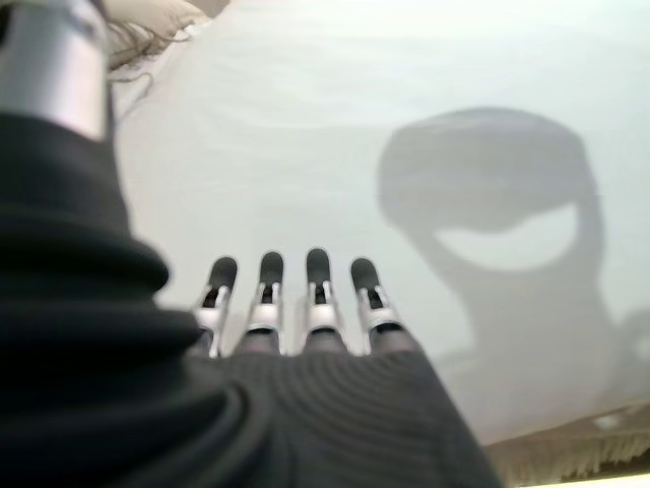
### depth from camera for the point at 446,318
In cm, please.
22.7

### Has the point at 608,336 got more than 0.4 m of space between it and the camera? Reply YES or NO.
NO

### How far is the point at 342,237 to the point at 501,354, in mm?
131

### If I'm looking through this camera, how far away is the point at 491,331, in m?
0.220

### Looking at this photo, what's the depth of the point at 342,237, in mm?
264

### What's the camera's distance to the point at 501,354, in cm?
21.6

